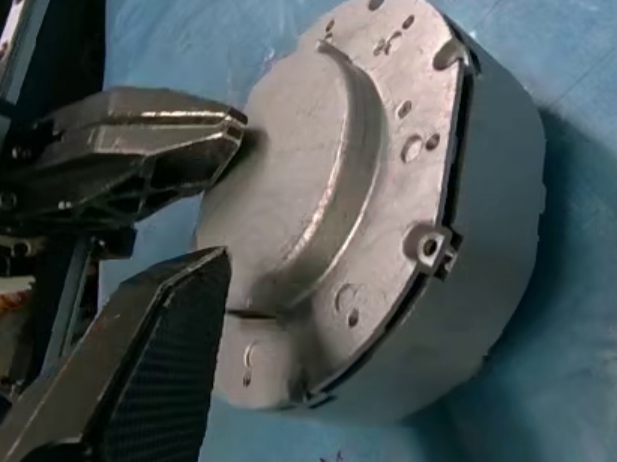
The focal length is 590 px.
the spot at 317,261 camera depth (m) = 0.107
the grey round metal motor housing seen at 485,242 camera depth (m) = 0.097
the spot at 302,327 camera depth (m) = 0.108
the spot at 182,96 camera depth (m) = 0.129
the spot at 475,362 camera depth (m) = 0.108
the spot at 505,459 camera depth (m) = 0.108
